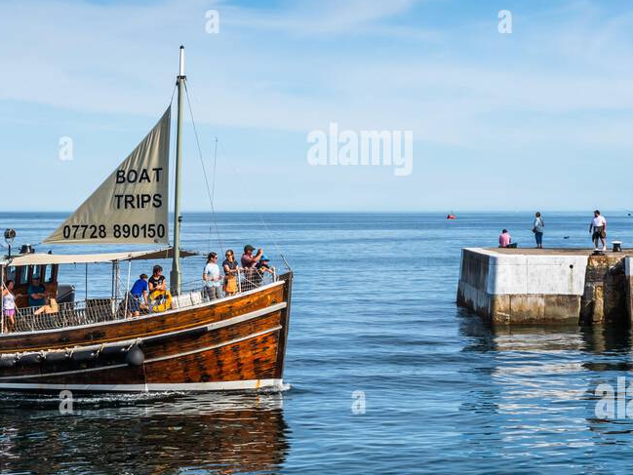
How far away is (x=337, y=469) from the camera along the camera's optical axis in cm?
1930

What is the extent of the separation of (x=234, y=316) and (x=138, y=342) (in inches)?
104

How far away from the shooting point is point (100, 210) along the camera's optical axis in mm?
26927

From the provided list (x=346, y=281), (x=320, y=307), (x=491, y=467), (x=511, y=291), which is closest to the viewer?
(x=491, y=467)

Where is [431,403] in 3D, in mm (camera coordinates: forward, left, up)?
(26045, -3093, -4442)

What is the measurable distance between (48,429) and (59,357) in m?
3.46

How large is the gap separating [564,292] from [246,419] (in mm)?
18637

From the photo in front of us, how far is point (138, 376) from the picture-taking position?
87.1 ft

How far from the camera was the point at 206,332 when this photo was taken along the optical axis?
85.7 ft

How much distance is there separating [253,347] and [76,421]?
16.5ft

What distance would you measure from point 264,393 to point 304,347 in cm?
1035

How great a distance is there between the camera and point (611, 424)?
2264 centimetres

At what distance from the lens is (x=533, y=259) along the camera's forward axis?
3841cm

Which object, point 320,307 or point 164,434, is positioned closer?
point 164,434

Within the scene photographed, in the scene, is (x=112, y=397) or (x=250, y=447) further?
(x=112, y=397)

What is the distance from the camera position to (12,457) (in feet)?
68.5

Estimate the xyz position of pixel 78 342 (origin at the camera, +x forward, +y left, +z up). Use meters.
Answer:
(26.77, 6.45, -2.85)

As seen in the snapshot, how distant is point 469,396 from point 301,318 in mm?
21429

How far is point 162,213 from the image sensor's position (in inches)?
1051

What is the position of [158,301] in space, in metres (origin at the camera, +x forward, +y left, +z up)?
(26.68, 4.29, -1.75)

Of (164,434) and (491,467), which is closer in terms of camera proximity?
(491,467)

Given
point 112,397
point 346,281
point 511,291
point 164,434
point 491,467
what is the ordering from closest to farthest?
point 491,467
point 164,434
point 112,397
point 511,291
point 346,281

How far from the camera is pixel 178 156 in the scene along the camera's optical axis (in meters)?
27.0
